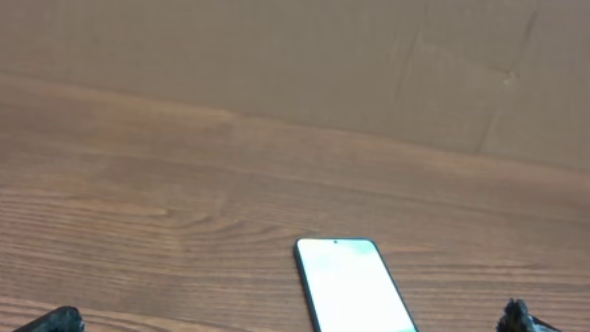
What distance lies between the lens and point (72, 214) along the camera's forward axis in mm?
360

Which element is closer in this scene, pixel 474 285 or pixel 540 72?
pixel 474 285

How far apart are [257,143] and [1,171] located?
264mm

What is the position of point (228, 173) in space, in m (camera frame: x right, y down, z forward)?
(-0.071, 0.009, 0.458)

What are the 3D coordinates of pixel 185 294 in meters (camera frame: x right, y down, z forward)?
(-0.079, 0.093, 0.309)

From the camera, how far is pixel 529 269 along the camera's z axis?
1.334 ft

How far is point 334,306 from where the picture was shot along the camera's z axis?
0.315 metres

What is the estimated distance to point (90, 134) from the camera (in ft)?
1.570

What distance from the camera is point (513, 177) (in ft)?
1.901

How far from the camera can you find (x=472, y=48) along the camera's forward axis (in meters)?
0.566

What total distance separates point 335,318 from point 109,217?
0.208m

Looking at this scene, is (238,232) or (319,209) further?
(319,209)

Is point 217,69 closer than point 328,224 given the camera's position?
No

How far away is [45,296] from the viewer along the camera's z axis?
11.23 inches

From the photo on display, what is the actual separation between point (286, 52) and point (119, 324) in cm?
39.7

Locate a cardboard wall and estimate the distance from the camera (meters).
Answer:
(271, 20), 0.549 meters

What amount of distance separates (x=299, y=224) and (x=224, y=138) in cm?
17.8

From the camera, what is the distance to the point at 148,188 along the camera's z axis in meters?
0.412
